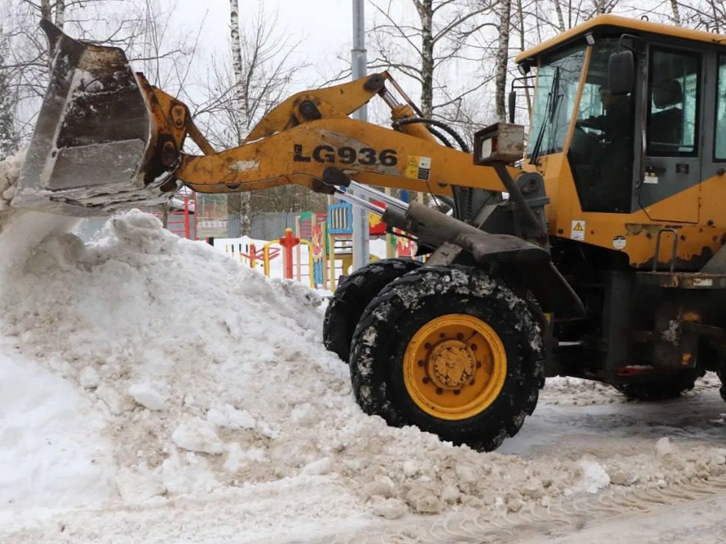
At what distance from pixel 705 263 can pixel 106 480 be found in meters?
4.48

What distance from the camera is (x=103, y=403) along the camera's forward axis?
427 centimetres

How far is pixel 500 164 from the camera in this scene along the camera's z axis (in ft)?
15.6

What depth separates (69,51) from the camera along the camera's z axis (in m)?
4.21

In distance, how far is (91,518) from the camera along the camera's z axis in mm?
3465

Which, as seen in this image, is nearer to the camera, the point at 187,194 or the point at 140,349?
the point at 140,349

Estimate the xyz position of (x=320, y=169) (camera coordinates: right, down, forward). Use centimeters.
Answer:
(-27, -66, 460)

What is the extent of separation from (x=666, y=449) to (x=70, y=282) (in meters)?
4.15

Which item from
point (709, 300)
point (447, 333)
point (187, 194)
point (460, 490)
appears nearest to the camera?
point (460, 490)

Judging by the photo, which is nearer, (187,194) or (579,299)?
(579,299)

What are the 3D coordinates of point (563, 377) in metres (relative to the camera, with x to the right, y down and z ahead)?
(1.94, 1.02, 7.00)

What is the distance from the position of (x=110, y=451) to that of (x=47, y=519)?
0.55m

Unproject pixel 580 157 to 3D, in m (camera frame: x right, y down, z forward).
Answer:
(1.59, -0.84, 5.29)

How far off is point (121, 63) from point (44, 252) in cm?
157

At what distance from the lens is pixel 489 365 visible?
466 centimetres

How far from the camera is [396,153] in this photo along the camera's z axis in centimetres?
477

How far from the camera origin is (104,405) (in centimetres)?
427

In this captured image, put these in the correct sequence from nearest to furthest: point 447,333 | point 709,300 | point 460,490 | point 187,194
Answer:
point 460,490, point 447,333, point 709,300, point 187,194

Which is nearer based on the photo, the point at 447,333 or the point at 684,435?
the point at 447,333

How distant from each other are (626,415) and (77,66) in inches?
199

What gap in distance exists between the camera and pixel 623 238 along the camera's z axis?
5229 millimetres

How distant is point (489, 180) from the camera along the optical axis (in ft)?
16.4

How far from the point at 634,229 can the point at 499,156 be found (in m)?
1.36
